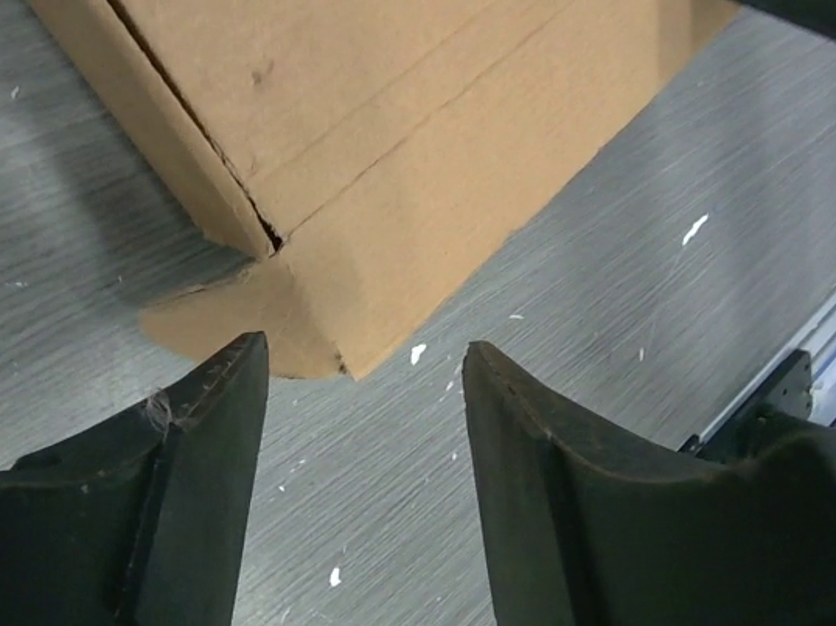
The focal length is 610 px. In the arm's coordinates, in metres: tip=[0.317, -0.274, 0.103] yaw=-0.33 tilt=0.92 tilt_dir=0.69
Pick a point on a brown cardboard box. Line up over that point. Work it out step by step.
Brown cardboard box: at (362, 84)
Where the gripper would land: (301, 321)
Offset right in the image ~ 0.017 m
Offset up in the image ~ 0.066 m
Image right, in the arm's axes = (cos(yaw), sin(yaw)) = (cos(-0.33), sin(-0.33)) = (0.946, -0.324)
Image up, in the arm's axes = (-sin(yaw), cos(yaw)) = (0.324, 0.946)
Move = offset right * image right + offset up * image up = 0.017 * (0.946, -0.324) + 0.066 * (0.324, 0.946) = (0.037, 0.057) m
New position = tip + move = (0.317, -0.274) + (0.037, 0.057) = (0.354, -0.217) m
Length of the move = sqrt(0.037**2 + 0.057**2) = 0.068 m
Lined up to begin with (within 0.02 m)? 0.068 >= 0.02, so no
